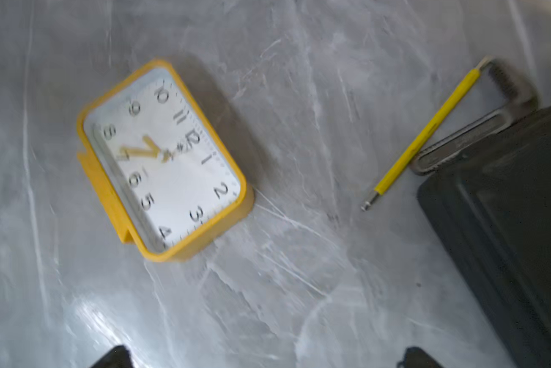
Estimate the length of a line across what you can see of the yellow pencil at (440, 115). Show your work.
Real span ≈ 18.0 cm
Opposite edges: (363, 210), (488, 56)
Span in pixels = sqrt((488 - 363)^2 + (210 - 56)^2) = 198 px
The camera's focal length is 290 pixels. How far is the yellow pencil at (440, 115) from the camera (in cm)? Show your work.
Depth = focal length * real span / span in pixels = 290 * 18.0 / 198 = 26.4 cm
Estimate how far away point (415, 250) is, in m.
0.24
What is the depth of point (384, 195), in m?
0.25
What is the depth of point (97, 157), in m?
0.24
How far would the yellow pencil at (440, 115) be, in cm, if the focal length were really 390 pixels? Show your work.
Depth = focal length * real span / span in pixels = 390 * 18.0 / 198 = 35.5 cm
